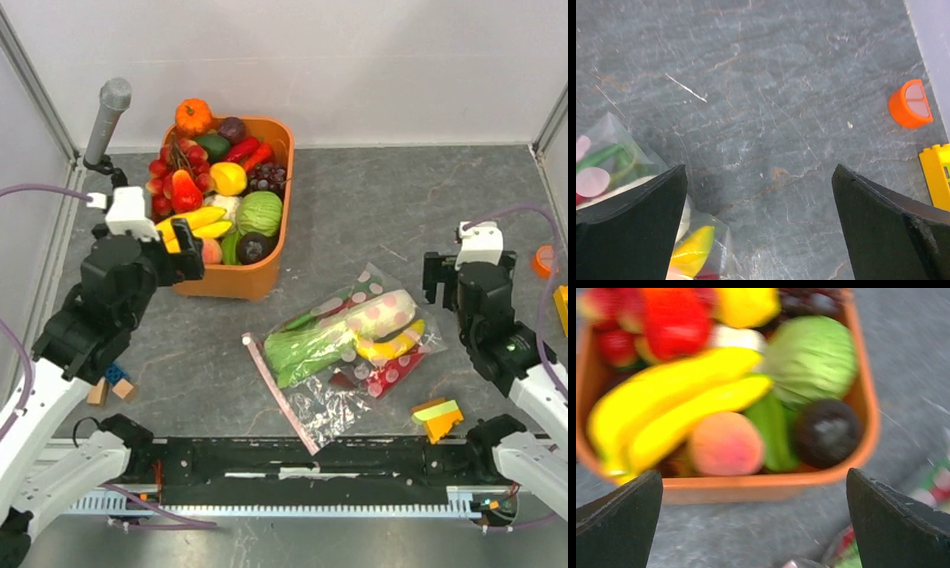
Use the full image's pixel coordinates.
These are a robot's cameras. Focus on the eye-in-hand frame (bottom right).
Where along the depth axis is pixel x=920, y=470, counting from the camera? Roughly is fine.
Answer: The z-distance from the camera to pixel x=920, y=470 is 48 cm.
Could you estimate how far pixel x=715, y=502 is from the camera? Roughly is fine.
Answer: Pixel x=715, y=502 appears at a camera distance of 39 cm.
Depth estimate for pixel x=744, y=333, please. Roughly is fine.
Answer: Pixel x=744, y=333 has a depth from the camera of 35 cm.
the camera and pixel x=846, y=464 less than 48 cm apart?
Answer: Yes
Guess how far pixel x=843, y=560 is from the lens. Roughly is fine.
Answer: Pixel x=843, y=560 appears at a camera distance of 38 cm.
how far between pixel x=744, y=333 and pixel x=715, y=502
Roughly is fine.
Answer: The actual distance between pixel x=744, y=333 and pixel x=715, y=502 is close to 20 cm.
Using depth, how far is pixel x=846, y=464 from pixel x=735, y=360? Roughly is fine.
Answer: From pixel x=846, y=464 to pixel x=735, y=360 it is 13 cm.
How much distance lies between pixel x=920, y=470 and pixel x=843, y=560, point to point? Roughly is fine.
Answer: A string stretched from pixel x=920, y=470 to pixel x=843, y=560 would measure 20 cm.
